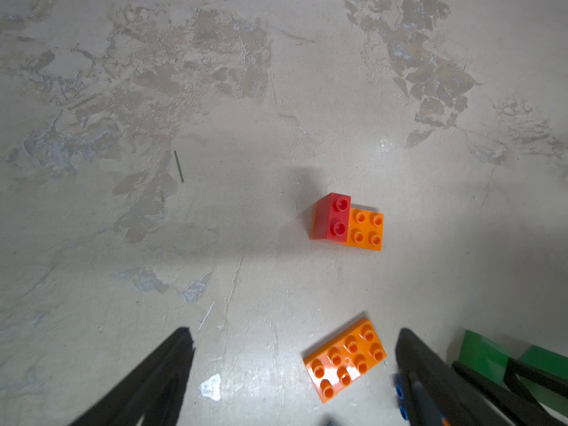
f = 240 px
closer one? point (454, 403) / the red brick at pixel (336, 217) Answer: point (454, 403)
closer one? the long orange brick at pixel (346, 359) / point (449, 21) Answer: long orange brick at pixel (346, 359)
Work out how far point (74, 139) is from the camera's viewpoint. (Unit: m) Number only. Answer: 0.199
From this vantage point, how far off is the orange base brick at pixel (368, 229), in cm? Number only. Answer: 20.3
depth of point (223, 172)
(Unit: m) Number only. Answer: 0.209
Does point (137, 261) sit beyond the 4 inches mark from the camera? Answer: yes
